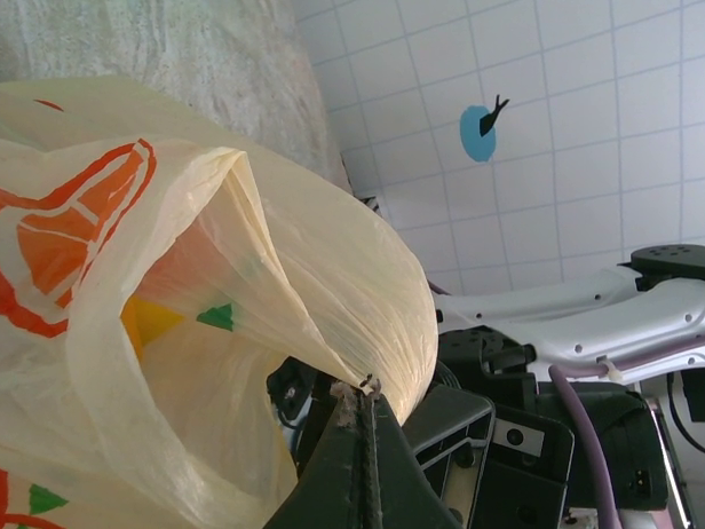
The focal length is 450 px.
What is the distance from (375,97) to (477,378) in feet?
1.680

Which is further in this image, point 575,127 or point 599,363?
point 575,127

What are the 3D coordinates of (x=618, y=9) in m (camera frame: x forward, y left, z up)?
(0.535, -0.323, 0.309)

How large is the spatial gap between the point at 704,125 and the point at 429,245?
40.8 centimetres

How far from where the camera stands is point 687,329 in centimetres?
32.2

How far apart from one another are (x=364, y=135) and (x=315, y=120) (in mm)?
139

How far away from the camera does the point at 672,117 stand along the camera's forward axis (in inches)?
22.57

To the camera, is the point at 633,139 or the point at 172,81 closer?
the point at 172,81

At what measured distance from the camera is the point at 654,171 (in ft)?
2.006

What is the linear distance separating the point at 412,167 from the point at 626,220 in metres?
0.328

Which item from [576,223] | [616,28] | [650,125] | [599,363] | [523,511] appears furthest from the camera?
[576,223]

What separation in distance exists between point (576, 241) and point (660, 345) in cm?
40.6

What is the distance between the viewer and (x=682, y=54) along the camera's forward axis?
539mm

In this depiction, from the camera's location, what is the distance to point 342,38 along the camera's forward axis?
64.7 centimetres

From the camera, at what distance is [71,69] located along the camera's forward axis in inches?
11.22

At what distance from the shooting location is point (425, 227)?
0.761m

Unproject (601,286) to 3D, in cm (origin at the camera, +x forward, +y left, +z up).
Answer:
(39.9, -22.4, -2.0)

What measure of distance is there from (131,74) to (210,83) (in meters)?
0.090

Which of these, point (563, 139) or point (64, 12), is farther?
point (563, 139)

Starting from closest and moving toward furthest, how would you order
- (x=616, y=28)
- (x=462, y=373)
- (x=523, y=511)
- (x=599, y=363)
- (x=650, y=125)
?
(x=523, y=511) → (x=462, y=373) → (x=599, y=363) → (x=616, y=28) → (x=650, y=125)

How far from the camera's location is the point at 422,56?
62.8 cm

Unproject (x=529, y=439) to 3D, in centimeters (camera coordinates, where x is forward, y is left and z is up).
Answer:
(16.6, -6.6, -6.5)

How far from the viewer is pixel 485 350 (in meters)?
0.297
